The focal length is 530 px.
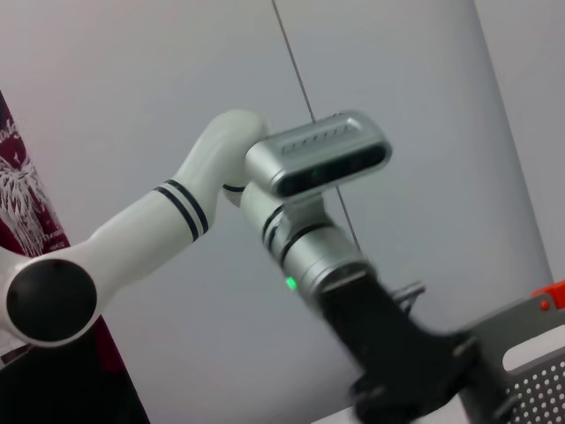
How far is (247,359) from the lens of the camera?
82.6cm

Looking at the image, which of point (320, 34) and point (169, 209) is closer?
point (169, 209)

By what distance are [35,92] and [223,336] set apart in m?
0.444

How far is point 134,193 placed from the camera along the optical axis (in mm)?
777

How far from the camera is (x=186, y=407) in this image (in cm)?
83.4

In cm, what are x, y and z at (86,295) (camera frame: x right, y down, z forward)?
(-15.0, 6.0, 40.2)

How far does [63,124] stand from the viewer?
76.1 centimetres

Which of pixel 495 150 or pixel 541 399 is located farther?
pixel 495 150

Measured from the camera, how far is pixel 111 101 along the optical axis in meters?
0.758

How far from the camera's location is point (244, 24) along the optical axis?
747mm

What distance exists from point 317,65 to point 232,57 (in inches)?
4.71

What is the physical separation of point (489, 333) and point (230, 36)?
0.513 meters

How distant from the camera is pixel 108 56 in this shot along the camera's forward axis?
2.459 ft

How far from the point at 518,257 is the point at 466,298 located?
9.9 centimetres

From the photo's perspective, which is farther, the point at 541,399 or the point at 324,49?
the point at 324,49

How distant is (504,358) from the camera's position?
0.496 m

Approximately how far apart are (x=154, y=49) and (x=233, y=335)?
0.433m

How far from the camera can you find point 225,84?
75.7 cm

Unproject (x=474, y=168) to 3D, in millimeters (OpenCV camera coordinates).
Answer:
(275, -69, 794)

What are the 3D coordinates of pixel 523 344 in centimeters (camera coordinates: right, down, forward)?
(22.4, 12.3, 51.5)

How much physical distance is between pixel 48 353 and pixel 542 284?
0.761 m
